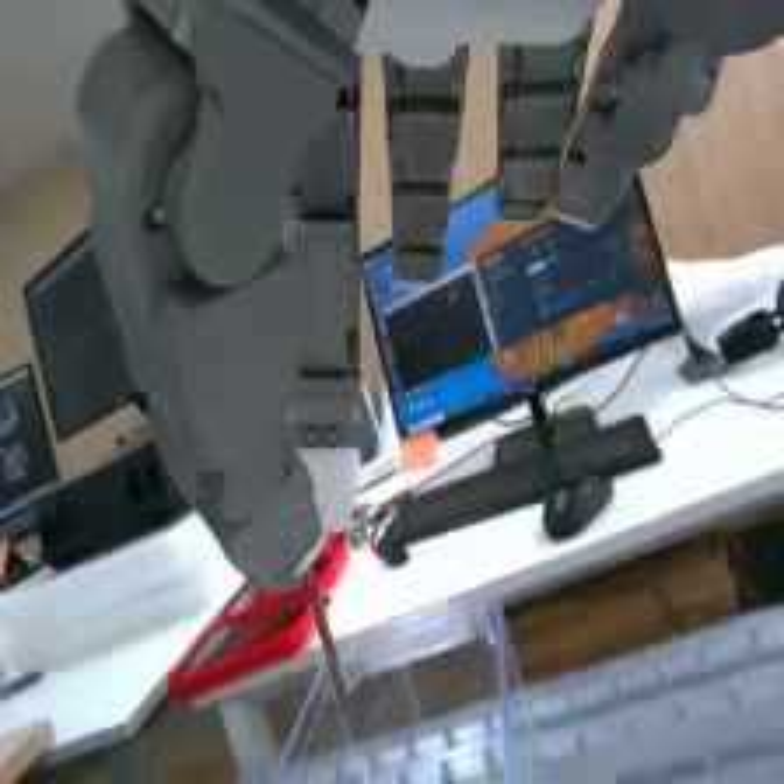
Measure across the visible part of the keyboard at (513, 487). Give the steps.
Real span ≈ 42.9 cm
Opposite edges: (381, 541), (650, 432)
Apparent span = √((650 − 381)² + (541 − 432)²) = 290 px
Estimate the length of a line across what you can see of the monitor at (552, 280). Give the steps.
Real span ≈ 54.9 cm
Opposite edges: (374, 335), (659, 248)
Apparent span = √((659 − 374)² + (335 − 248)²) = 298 px
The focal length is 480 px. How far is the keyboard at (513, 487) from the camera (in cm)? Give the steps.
Depth = focal length × real span / apparent span = 480 × 42.9 / 290 = 71.0 cm
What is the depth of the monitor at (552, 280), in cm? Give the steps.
Depth = focal length × real span / apparent span = 480 × 54.9 / 298 = 88.4 cm
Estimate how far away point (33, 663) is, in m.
1.03
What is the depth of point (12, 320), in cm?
299.8
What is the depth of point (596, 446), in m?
0.75
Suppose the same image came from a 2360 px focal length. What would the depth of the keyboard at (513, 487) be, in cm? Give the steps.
Depth = focal length × real span / apparent span = 2360 × 42.9 / 290 = 349.1 cm
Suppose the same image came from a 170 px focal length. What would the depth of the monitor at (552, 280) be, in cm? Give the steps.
Depth = focal length × real span / apparent span = 170 × 54.9 / 298 = 31.3 cm
